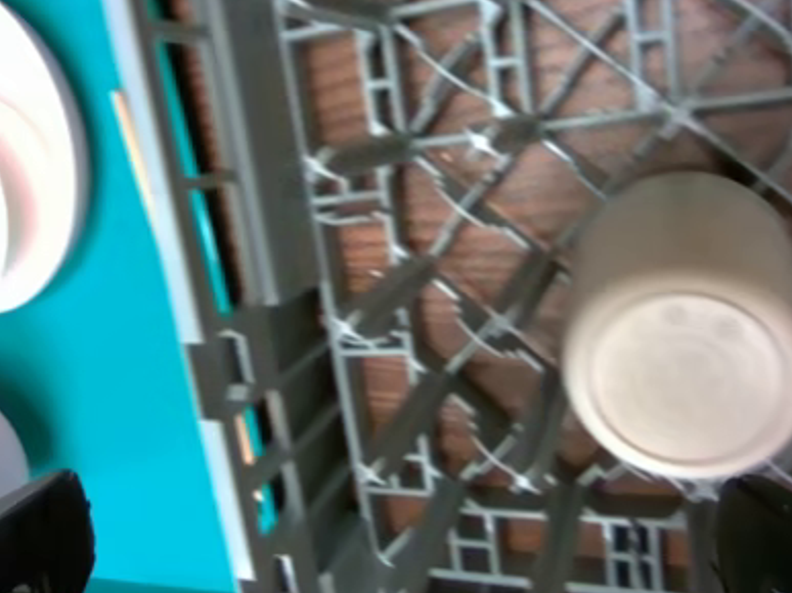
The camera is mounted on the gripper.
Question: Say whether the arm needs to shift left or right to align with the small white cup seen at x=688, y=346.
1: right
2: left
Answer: 1

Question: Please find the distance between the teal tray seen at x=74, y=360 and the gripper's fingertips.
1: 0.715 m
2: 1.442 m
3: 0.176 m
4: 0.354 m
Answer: 4

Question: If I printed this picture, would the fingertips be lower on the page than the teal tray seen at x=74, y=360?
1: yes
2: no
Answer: 1

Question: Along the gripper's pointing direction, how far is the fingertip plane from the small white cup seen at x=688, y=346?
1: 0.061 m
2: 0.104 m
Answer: 1

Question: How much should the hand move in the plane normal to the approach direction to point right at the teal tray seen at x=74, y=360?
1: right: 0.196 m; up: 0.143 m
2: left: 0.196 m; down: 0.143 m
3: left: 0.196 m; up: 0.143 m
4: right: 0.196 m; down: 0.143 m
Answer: 2

